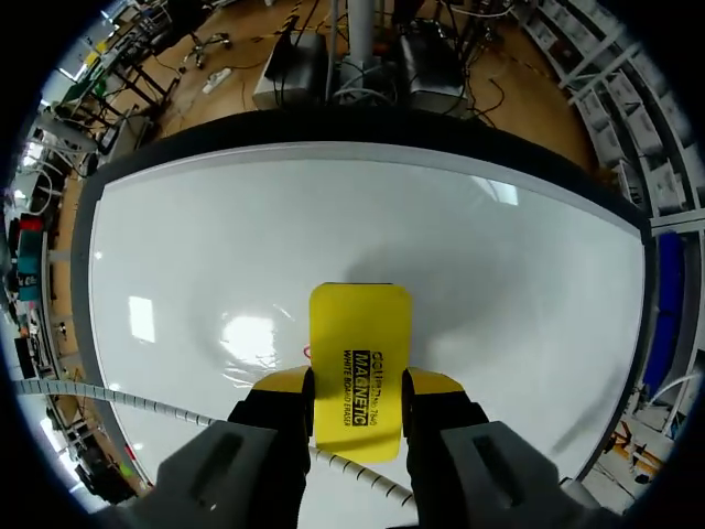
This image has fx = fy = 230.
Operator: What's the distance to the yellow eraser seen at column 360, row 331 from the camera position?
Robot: 10.5 centimeters
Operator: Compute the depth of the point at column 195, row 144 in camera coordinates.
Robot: 16.4 centimeters
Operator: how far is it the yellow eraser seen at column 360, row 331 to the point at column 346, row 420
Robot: 4.9 centimeters
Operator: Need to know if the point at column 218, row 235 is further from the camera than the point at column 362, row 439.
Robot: yep
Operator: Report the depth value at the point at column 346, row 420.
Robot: 10.0 centimeters
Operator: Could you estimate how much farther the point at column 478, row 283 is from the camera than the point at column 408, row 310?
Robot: 5.0 centimeters
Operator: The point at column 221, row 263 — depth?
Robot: 15.9 centimeters
